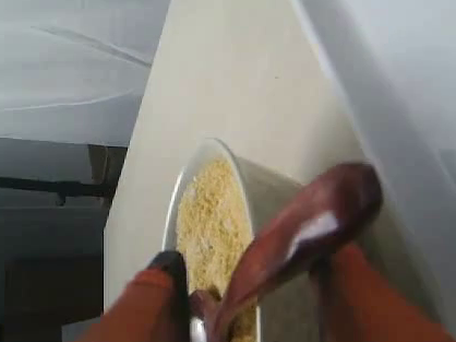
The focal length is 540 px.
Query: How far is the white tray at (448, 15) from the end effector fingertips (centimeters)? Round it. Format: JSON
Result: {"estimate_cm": 10}
